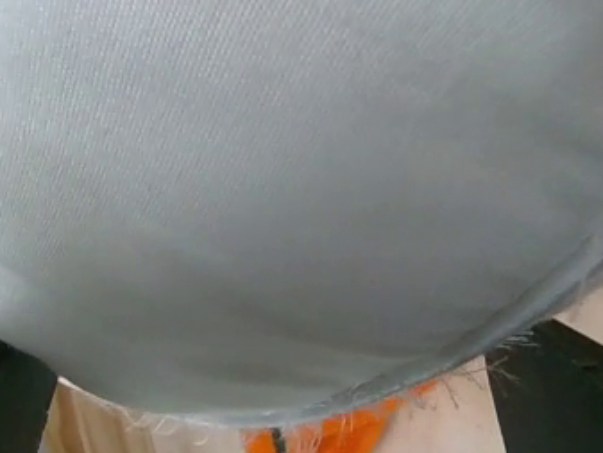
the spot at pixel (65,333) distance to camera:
10.1 centimetres
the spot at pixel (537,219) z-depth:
7.9 centimetres
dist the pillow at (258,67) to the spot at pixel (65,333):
5.3 centimetres
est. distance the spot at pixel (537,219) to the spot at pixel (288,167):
2.9 centimetres
